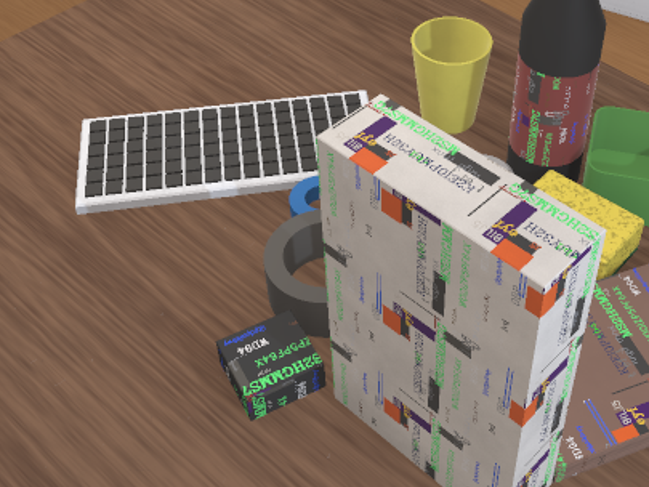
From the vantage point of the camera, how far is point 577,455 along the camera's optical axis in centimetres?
75.1

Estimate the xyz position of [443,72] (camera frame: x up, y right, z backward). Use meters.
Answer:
(0.170, 0.117, -0.966)

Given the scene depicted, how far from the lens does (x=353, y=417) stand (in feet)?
2.672

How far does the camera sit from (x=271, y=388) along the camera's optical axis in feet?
2.624

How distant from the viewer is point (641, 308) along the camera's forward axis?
840 mm

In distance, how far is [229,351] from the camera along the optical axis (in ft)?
2.708

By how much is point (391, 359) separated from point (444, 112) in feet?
1.252

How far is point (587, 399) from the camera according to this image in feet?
2.569

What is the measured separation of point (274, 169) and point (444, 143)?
0.407 metres

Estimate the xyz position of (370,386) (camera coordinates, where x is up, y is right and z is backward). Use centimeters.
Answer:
(-10.9, 3.6, -76.2)

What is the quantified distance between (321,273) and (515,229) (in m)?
0.384

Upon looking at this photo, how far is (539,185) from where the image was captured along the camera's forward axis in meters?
0.924

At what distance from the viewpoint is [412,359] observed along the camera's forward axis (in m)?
0.685

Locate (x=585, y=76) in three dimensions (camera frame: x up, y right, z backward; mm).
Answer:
(151, 235, -863)

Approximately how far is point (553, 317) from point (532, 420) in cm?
10.4

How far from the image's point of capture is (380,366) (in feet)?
2.391
